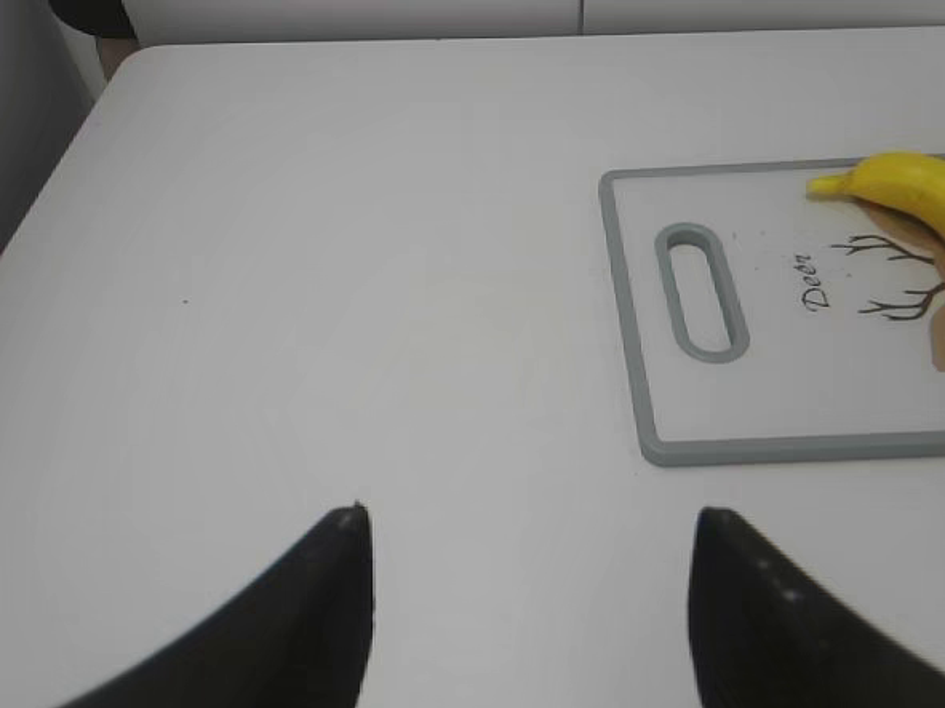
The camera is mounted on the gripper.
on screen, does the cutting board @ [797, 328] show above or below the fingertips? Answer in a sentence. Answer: In the photo, the cutting board @ [797, 328] is above the fingertips.
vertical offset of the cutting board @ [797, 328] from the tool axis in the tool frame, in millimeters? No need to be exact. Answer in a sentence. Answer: In the gripper's frame, the vertical correction needed to align with the cutting board @ [797, 328] is 62 millimetres down.
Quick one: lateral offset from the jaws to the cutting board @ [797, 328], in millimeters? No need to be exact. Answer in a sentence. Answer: The off-center distance of the cutting board from the gripper centerline is 150 millimetres right.
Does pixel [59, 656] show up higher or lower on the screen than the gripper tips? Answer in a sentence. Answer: In the 2D image, pixel [59, 656] appears lower than the gripper tips.
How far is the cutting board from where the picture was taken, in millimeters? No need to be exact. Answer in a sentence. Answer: The camera sees the cutting board at a depth of 433 millimetres.
